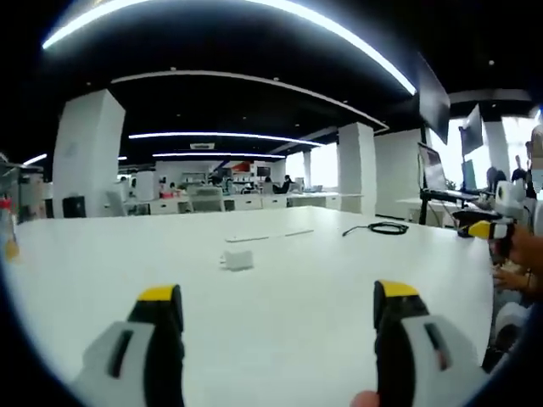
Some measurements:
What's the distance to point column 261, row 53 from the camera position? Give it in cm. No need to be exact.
182 cm
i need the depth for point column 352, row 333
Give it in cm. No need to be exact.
14 cm
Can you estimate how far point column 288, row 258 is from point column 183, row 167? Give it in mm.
5673 mm
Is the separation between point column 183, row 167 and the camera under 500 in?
yes
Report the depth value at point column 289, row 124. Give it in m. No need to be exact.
4.57 m
